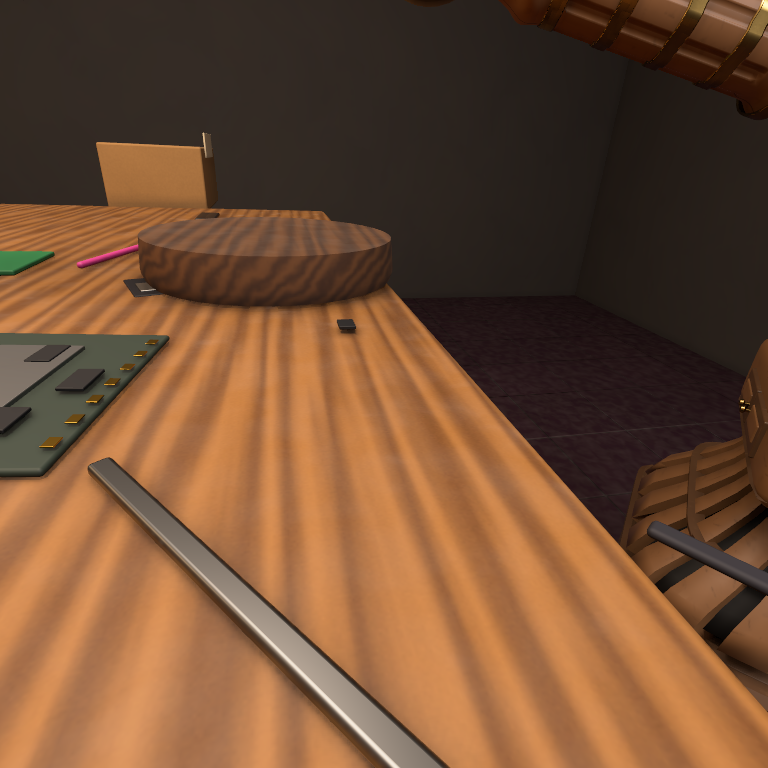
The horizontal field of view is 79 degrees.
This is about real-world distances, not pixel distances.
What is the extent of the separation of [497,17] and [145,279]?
311.3cm

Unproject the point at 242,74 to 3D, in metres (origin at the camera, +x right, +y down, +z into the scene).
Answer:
(-0.794, -1.737, 2.616)

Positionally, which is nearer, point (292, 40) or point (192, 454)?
point (192, 454)

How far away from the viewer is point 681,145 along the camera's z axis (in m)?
2.677

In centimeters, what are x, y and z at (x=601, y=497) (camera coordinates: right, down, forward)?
(68.3, 35.6, 146.4)

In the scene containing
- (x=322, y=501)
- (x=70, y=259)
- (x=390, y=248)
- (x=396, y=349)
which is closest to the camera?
(x=322, y=501)

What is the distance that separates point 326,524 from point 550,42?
11.766 feet

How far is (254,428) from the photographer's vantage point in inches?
12.71

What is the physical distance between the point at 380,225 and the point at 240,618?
318.1 centimetres

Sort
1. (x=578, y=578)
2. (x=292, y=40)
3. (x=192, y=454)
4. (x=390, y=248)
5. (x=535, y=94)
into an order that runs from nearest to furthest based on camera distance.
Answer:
(x=578, y=578)
(x=192, y=454)
(x=390, y=248)
(x=292, y=40)
(x=535, y=94)

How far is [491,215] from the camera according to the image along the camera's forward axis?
3.281 metres

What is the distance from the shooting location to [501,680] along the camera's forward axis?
174mm

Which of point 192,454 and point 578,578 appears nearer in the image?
point 578,578

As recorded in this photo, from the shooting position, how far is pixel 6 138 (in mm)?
2514

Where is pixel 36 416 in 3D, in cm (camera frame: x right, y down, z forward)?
(-23.3, 2.2, 31.3)

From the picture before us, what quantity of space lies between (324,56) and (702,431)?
8.974 ft

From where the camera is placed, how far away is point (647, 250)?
2.965 meters

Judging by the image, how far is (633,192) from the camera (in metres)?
3.051

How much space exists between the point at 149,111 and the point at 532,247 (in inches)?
102.54

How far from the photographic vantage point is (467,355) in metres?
2.473

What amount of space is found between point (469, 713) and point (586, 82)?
3.766m

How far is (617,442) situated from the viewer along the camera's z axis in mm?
1760

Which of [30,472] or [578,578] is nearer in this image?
[578,578]
